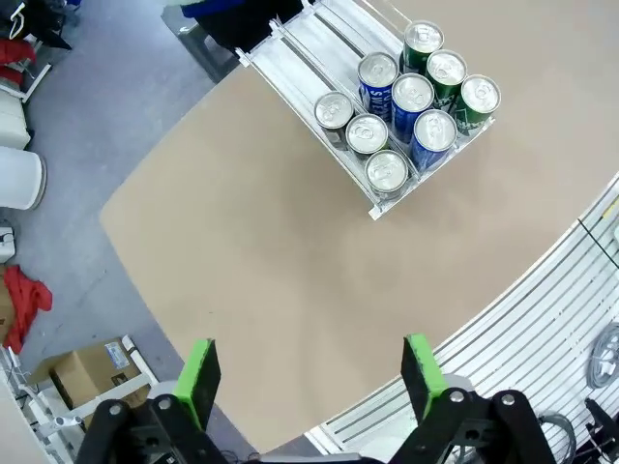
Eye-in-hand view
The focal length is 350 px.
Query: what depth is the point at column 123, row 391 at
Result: 1.328 m.
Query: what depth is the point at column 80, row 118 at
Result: 1.784 m.
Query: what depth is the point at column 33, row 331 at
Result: 1.862 m.
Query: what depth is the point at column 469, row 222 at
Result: 0.501 m.
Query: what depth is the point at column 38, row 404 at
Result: 1.301 m.
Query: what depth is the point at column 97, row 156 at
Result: 1.735 m.
